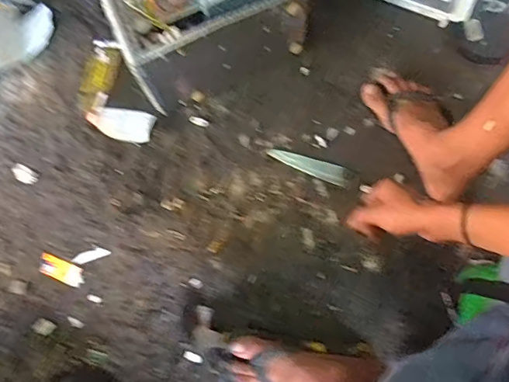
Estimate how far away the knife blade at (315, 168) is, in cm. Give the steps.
Edges: (266, 152), (351, 180)
Physical span ~ 15.6 cm
Apparent span = sqrt((351 - 266)**2 + (180 - 152)**2) = 89 px
Focal length ~ 480 px
Distance from the camera = focal length * physical span / apparent span = 480 * 15.6 / 89 = 84.1 cm
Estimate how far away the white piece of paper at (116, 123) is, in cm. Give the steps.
Edges: (85, 116), (152, 128)
Physical span ~ 12.3 cm
Apparent span = sqrt((152 - 85)**2 + (128 - 116)**2) = 68 px
Distance from the camera = focal length * physical span / apparent span = 480 * 12.3 / 68 = 86.8 cm
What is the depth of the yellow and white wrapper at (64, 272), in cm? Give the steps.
Edges: (40, 262), (83, 281)
Physical span ~ 8.1 cm
Apparent span = sqrt((83 - 40)**2 + (281 - 262)**2) = 47 px
Distance from the camera = focal length * physical span / apparent span = 480 * 8.1 / 47 = 82.7 cm
